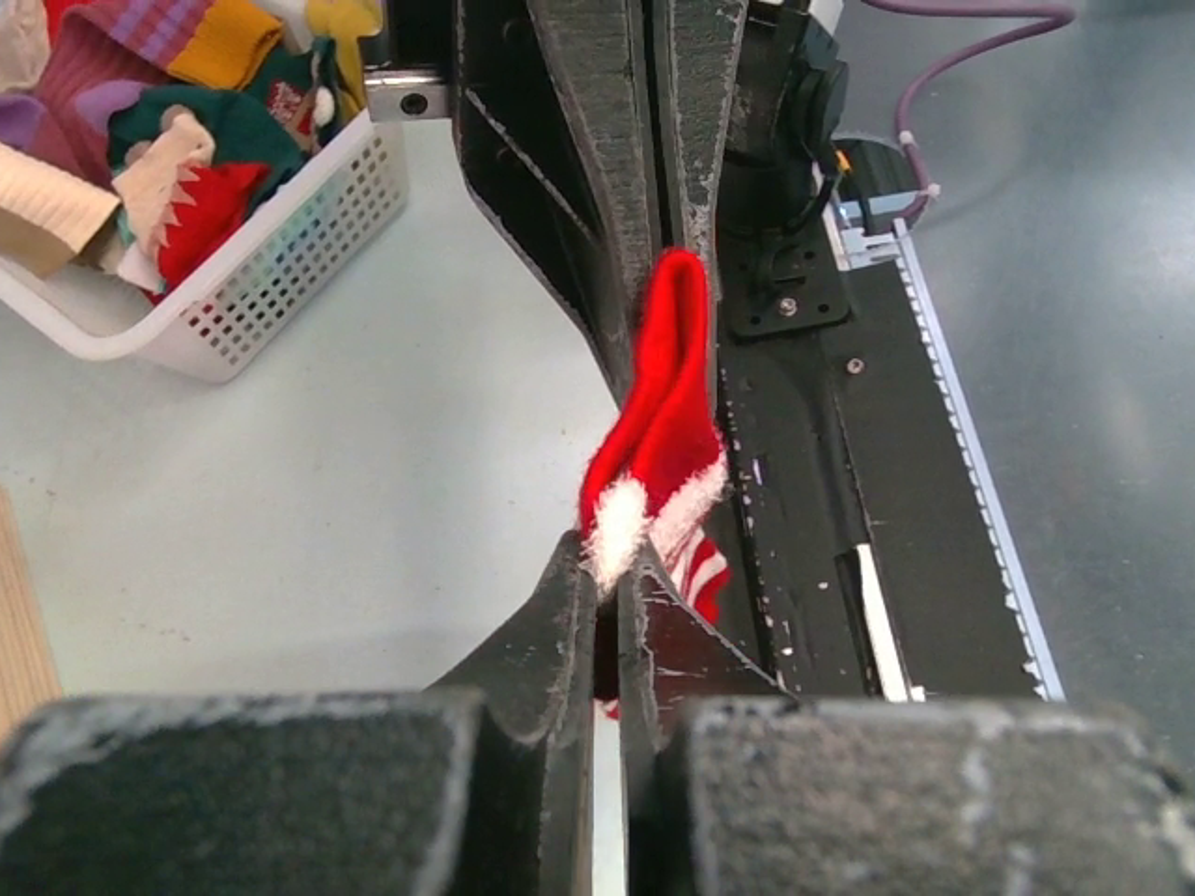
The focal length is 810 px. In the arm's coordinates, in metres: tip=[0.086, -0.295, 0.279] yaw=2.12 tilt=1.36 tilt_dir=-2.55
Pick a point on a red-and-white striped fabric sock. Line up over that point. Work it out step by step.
Red-and-white striped fabric sock: at (656, 471)
Going straight down, the gripper lands at: (610, 546)
Gap right in the image ~ 0.011 m
Gap up in the image ~ 0.005 m
Image right, in the arm's axes = (cos(yaw), sin(yaw)) = (cos(2.12), sin(2.12)) = (-0.522, 0.853)
Image up, in the arm's axes = (-sin(yaw), cos(yaw)) = (-0.853, -0.522)
Move = gap right * image right + gap up * image up = 0.011 * (-0.522, 0.853) + 0.005 * (-0.853, -0.522) = (-0.010, 0.007) m
Target = tip + move = (0.086, -0.295) + (-0.010, 0.007) = (0.076, -0.288) m
Length of the move = sqrt((-0.010)**2 + 0.007**2) = 0.012 m
Lined up before moving (within 0.02 m)? 0.012 < 0.02, so yes
